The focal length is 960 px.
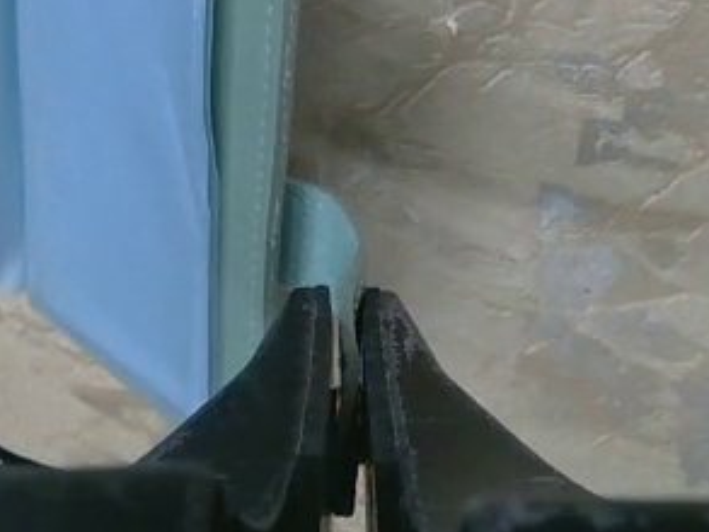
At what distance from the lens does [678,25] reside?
158 mm

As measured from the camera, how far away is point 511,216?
0.605 feet

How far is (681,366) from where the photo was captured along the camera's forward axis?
19.1cm

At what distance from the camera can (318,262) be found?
0.519ft

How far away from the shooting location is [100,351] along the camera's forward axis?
19.3cm

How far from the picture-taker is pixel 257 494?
75 millimetres

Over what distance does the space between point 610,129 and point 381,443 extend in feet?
0.332

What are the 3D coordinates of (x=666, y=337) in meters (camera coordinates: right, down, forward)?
(0.062, 0.014, 0.188)

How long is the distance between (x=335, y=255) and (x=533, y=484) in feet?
0.272

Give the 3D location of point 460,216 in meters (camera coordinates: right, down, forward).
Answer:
(0.021, -0.010, 0.188)

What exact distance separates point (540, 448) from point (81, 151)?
0.377ft

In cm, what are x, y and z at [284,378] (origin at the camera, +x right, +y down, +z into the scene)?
(-0.8, 1.2, 10.7)

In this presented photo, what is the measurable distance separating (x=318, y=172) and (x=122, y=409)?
8.8cm

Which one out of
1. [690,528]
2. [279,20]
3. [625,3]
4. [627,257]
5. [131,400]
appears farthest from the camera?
[131,400]

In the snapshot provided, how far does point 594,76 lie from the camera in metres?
0.167

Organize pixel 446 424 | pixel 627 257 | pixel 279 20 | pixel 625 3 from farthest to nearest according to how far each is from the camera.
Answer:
pixel 627 257, pixel 625 3, pixel 279 20, pixel 446 424

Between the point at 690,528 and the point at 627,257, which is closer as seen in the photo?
the point at 690,528

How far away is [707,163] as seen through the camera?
0.169 m

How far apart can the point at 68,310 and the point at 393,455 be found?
12.6cm

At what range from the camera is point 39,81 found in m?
0.175

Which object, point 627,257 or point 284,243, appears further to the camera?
point 627,257

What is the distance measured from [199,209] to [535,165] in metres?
0.064

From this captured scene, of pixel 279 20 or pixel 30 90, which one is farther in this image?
pixel 30 90
